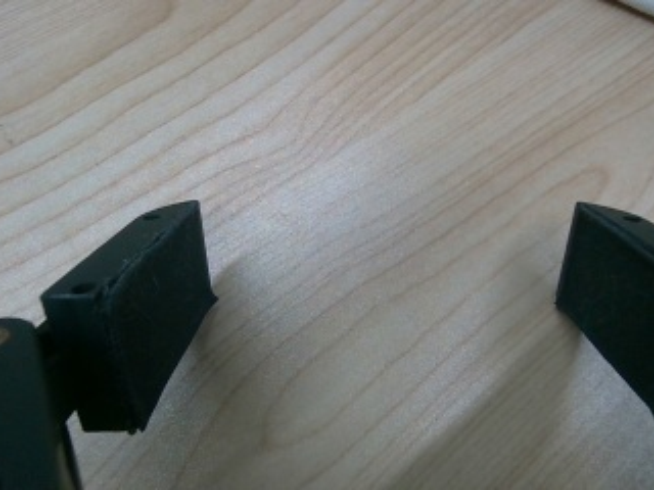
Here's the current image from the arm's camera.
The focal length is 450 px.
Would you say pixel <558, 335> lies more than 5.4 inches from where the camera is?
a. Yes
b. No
b
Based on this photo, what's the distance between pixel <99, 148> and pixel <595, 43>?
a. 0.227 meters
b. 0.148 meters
b
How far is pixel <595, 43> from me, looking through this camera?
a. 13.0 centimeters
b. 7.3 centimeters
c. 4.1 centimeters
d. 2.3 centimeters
a
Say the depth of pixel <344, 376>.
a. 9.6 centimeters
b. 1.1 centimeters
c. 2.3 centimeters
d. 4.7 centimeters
a
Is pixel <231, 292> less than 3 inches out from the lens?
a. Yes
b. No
b
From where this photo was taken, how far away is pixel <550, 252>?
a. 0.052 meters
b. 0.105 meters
b
